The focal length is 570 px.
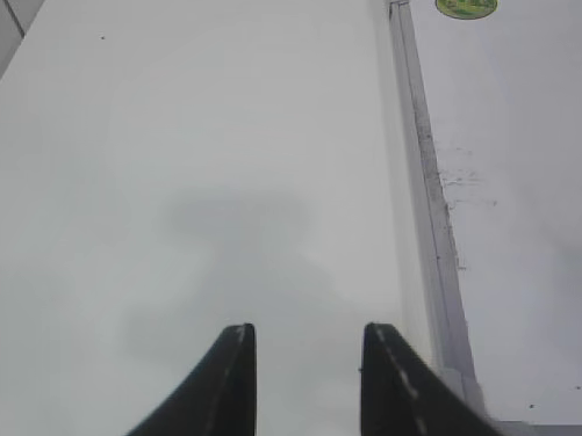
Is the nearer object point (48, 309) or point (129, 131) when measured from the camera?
point (48, 309)

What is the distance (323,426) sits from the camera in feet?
0.988

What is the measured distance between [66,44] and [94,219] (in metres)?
0.228

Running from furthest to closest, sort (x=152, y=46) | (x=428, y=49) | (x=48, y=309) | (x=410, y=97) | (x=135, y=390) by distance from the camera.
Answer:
(x=152, y=46), (x=428, y=49), (x=410, y=97), (x=48, y=309), (x=135, y=390)

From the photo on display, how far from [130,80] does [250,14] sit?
0.451 feet

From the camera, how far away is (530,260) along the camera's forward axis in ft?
1.148

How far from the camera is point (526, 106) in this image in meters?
0.433

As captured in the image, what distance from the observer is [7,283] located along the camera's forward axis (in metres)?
0.374

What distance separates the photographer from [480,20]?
0.505 m

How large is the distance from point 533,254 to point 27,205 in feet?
1.138

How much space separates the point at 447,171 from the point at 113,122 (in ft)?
0.879

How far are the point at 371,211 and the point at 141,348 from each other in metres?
0.172

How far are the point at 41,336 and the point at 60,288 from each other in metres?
0.034

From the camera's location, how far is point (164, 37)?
0.540 metres

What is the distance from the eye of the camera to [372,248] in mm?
370

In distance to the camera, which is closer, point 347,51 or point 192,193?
point 192,193

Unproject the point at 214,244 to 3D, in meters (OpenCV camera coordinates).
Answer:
(-0.051, 0.017, 0.382)

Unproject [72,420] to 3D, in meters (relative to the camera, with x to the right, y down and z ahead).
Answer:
(-0.118, 0.110, 0.314)

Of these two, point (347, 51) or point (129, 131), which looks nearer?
point (129, 131)

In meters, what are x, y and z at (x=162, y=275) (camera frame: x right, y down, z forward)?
(-0.083, 0.037, 0.370)

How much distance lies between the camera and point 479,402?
0.974ft

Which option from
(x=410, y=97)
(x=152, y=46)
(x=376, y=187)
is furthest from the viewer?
(x=152, y=46)

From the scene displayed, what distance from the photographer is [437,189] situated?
38.9cm
